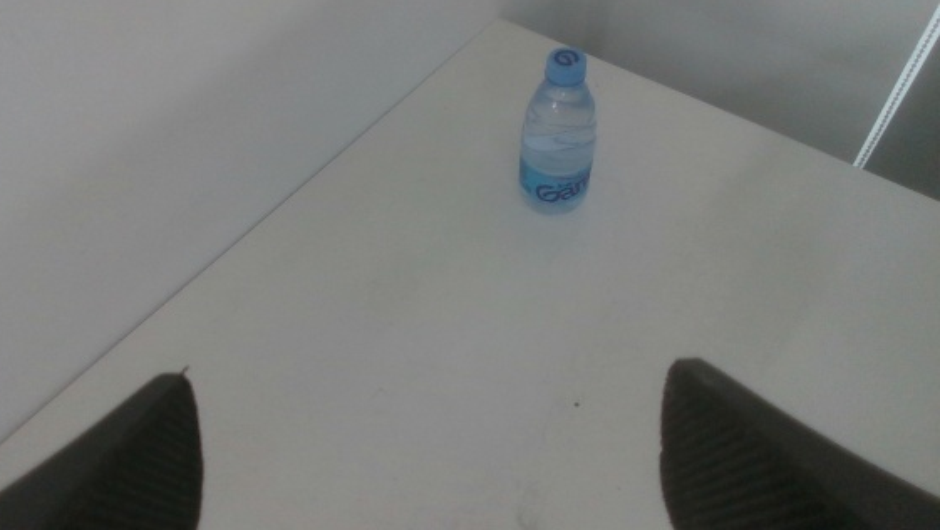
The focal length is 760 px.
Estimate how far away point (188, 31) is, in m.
0.563
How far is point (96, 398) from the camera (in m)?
0.649
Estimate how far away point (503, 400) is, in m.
0.603
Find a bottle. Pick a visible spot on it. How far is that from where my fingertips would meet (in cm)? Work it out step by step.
Where the fingertips would meet: pixel (428, 425), depth: about 11.9 cm
Bottle: pixel (558, 138), depth: about 62.2 cm
Forward = object depth - fingertip depth = 62.2 - 11.9 = 50.3 cm
Right of the fingertips: about 12.4 cm
Down from the fingertips: about -10.4 cm
Straight-line distance = sqrt(forward^2 + right^2 + down^2) = sqrt(50.3^2 + 12.4^2 + (-10.4)^2) = 52.8 cm
